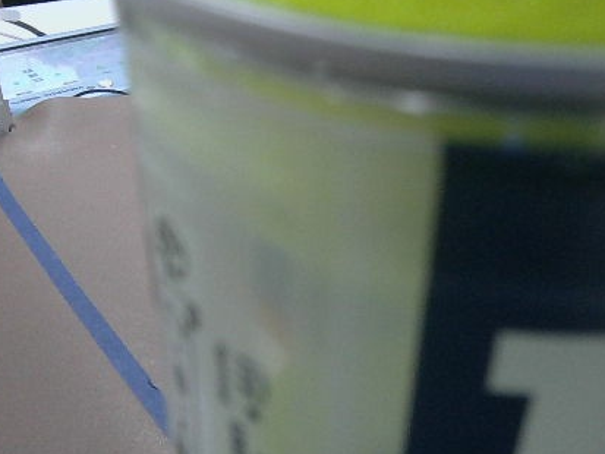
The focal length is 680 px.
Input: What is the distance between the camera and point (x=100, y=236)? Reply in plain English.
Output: 41.2 cm or so.
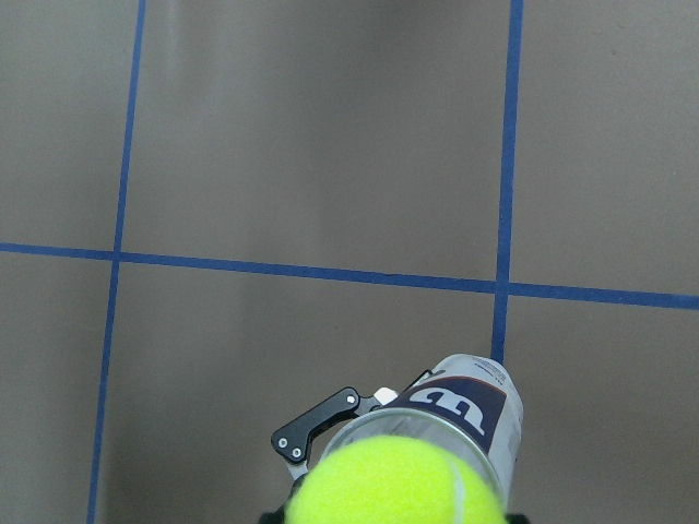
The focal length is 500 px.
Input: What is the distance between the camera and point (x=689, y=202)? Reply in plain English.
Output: 36.3 cm or so.
